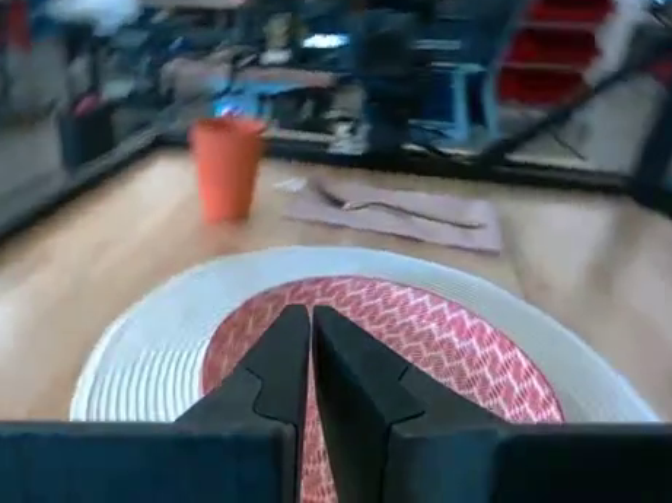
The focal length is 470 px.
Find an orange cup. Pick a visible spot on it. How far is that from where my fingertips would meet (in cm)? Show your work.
Where the fingertips would meet: at (315, 327), depth ≈ 11.0 cm
Orange cup: at (228, 143), depth ≈ 49.2 cm
Ahead = object depth - fingertip depth = 49.2 - 11.0 = 38.2 cm
Right of the fingertips ≈ -5.5 cm
Down from the fingertips ≈ -12.5 cm
Straight-line distance = √(ahead² + right² + down²) = √(38.2² + (-5.5)² + (-12.5)²) = 40.6 cm
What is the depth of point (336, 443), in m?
0.086
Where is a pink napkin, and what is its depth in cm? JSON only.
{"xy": [376, 219], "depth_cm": 54.0}
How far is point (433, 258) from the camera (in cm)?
46.0
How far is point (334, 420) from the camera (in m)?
0.086
